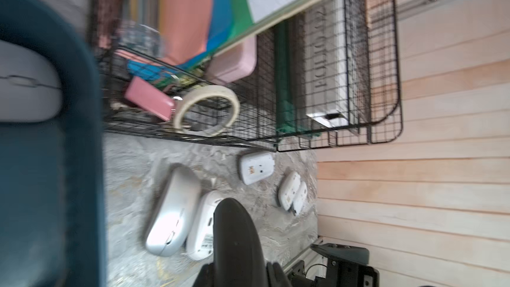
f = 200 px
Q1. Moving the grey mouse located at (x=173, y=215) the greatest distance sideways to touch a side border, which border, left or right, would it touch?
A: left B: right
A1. B

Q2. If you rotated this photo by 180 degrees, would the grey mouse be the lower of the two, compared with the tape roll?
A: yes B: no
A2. B

